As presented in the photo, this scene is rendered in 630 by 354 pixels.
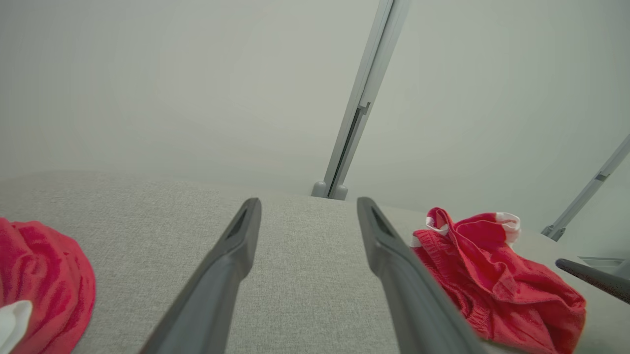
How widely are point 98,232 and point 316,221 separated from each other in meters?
0.26

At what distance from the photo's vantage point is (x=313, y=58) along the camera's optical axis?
1.905 feet

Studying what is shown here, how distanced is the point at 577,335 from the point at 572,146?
2.949 ft

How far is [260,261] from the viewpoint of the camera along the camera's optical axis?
0.26 m

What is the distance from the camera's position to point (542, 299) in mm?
220

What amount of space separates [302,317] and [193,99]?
1.889ft

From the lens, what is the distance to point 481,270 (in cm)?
23.0

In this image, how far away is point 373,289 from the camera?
264 millimetres

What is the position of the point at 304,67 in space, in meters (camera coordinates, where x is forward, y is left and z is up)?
(0.588, 0.024, 0.290)

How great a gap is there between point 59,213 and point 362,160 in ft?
2.17

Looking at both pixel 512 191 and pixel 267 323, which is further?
pixel 512 191

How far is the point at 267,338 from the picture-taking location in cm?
19.5

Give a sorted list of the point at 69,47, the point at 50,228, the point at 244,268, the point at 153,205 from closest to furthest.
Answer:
1. the point at 244,268
2. the point at 50,228
3. the point at 153,205
4. the point at 69,47

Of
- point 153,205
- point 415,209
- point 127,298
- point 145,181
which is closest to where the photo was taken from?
point 127,298

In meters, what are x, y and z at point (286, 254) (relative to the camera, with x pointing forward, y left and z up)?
(0.281, 0.033, -0.080)

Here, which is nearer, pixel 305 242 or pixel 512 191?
pixel 305 242

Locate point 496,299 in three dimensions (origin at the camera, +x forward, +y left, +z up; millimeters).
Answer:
(214, -166, -104)

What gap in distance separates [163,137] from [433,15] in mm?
737

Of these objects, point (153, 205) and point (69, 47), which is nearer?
point (153, 205)

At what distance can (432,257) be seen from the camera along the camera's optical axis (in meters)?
0.28

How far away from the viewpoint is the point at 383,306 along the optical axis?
248mm

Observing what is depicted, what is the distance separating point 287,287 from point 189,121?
544 millimetres

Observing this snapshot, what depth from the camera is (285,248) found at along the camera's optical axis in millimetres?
290
